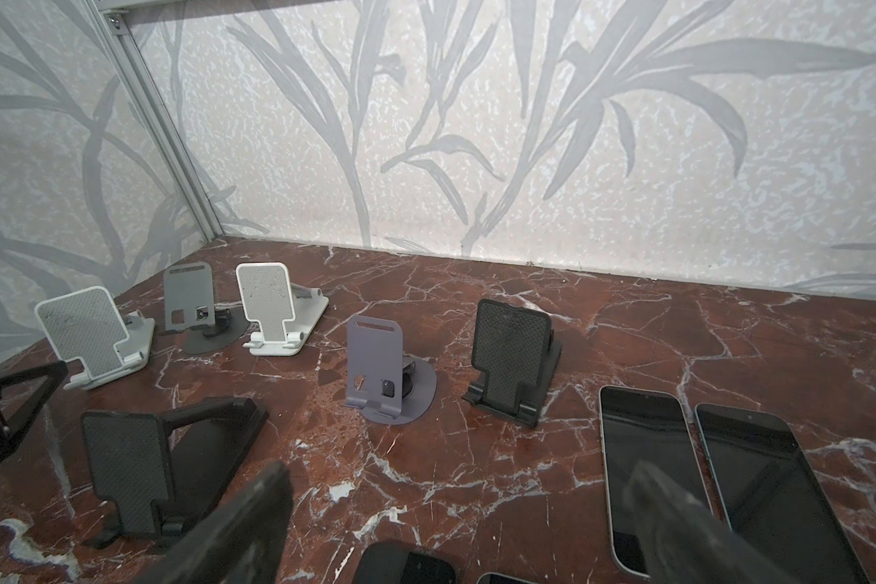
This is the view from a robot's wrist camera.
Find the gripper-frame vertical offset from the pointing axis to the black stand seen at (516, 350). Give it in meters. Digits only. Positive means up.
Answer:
-0.100
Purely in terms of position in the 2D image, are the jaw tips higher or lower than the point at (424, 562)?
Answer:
higher
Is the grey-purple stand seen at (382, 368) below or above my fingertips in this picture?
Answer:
above
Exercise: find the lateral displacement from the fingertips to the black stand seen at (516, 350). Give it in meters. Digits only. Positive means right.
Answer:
+0.058
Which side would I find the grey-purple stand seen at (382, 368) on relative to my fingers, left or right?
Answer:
left
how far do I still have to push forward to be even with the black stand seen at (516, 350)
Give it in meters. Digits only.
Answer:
0.187
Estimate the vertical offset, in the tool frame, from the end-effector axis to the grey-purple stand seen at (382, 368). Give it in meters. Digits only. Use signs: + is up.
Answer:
-0.120
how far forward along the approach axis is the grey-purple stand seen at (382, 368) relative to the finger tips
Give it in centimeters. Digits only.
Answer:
18.8
